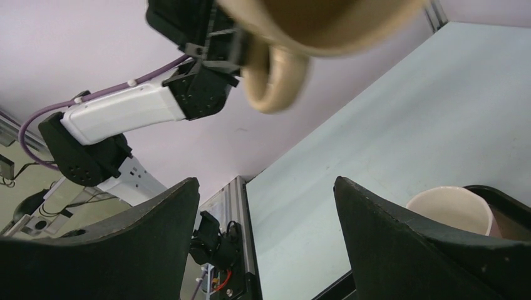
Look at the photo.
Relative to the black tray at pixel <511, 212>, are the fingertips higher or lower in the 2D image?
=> In the 2D image, the fingertips appear higher than the black tray at pixel <511, 212>.
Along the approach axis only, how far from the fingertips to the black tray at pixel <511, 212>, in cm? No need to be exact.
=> Approx. 7 cm.
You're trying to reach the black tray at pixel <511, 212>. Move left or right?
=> Going by the photo, right.
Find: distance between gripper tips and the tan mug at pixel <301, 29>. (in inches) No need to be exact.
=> I'd put it at 3 in.
